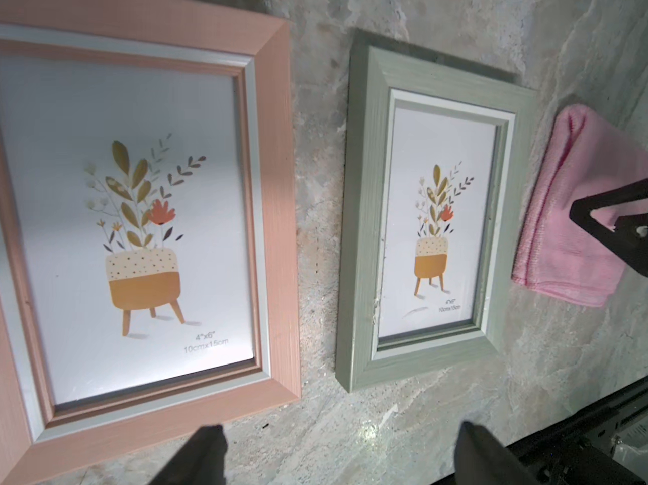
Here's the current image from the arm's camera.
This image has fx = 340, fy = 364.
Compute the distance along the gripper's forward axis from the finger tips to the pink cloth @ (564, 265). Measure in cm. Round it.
Roughly 22 centimetres
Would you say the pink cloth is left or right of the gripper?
Right
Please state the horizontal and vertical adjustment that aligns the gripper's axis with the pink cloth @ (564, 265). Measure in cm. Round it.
22 centimetres to the right, then 7 centimetres down
